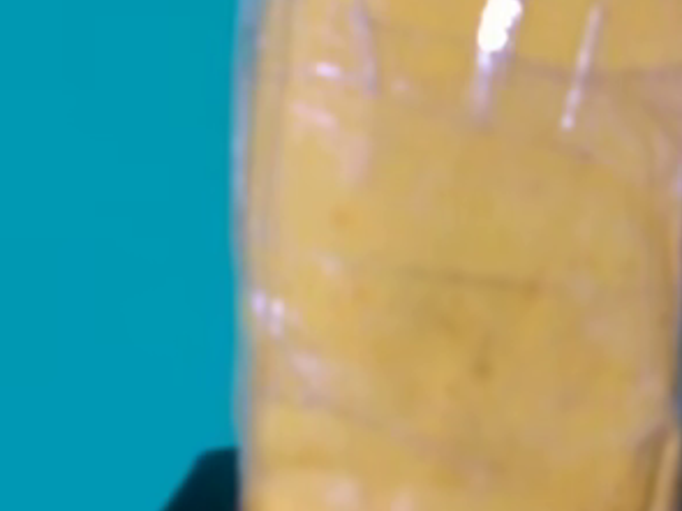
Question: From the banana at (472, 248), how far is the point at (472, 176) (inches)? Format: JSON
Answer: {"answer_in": 0.2}

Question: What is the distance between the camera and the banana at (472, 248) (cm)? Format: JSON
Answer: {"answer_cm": 9.3}

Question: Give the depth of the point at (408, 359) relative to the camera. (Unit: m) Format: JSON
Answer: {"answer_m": 0.094}

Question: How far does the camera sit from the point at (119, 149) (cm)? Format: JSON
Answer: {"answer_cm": 14.9}

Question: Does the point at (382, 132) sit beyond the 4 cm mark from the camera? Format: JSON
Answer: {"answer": true}

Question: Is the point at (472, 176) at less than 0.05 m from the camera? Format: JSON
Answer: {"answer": false}

